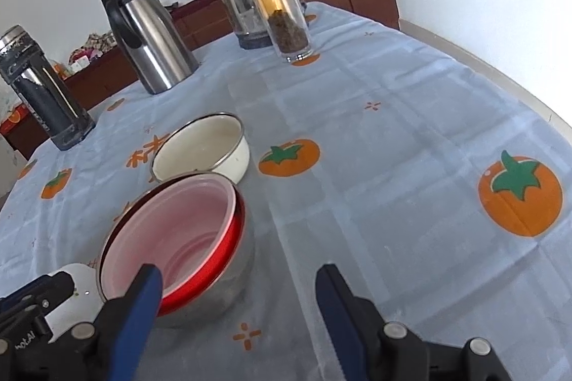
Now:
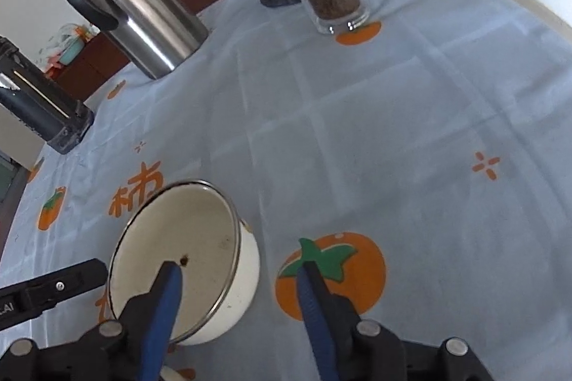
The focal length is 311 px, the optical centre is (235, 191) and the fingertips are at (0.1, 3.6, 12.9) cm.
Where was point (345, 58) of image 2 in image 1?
[297, 72]
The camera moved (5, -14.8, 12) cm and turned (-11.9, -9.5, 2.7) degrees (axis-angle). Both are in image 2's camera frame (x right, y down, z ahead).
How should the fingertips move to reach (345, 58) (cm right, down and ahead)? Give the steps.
In image 1: (297, 72)
Lens distortion: significant, but it mostly cancels in the depth
Corrected for the turn = (297, 72) rotated by (11.9, 9.5, -2.7) degrees = (355, -23)
Parallax in y = -23 − 58 = -81 px
Pixels from centre = -23 − 191 = -214 px
Depth = (focal length × move down − pixels from centre × move ahead) ÷ parallax = (311 × (-14.8) − (-214) × 12) ÷ (-81) = (-4602.8 − (-2568)) ÷ (-81) = -2034.8 ÷ (-81) = 25.1 cm
Right of the camera ≈ 10.0 cm
Down from the camera ≈ -12.0 cm
From the fingertips = (right, down, depth) − fingertips = (10.0, -12.0, 25.1) − (0.1, 3.6, 12.9) = (9.9, -15.6, 12.2) cm
If I closed now, would that point be between the fingertips? no
